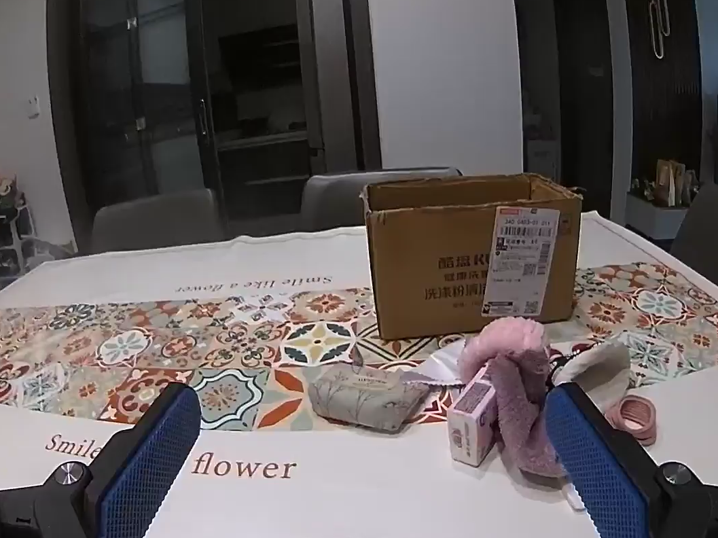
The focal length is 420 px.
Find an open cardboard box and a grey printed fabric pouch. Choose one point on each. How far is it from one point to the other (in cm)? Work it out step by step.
Open cardboard box: pixel (473, 254), depth ≈ 41.9 cm
Grey printed fabric pouch: pixel (367, 400), depth ≈ 32.6 cm
Difference across the image ≈ 16.1 cm
Depth difference = 41.9 - 32.6 = 9.3 cm
Straight-line distance = sqrt(difference across the image^2 + depth difference^2) = sqrt(16.1^2 + 9.3^2) = 18.6 cm
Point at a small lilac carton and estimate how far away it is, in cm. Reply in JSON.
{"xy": [473, 420], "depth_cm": 26.7}
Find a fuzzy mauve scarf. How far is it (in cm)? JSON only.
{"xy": [520, 417], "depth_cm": 27.1}
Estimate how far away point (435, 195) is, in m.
0.539
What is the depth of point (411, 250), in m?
0.416
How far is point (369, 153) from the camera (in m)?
1.604
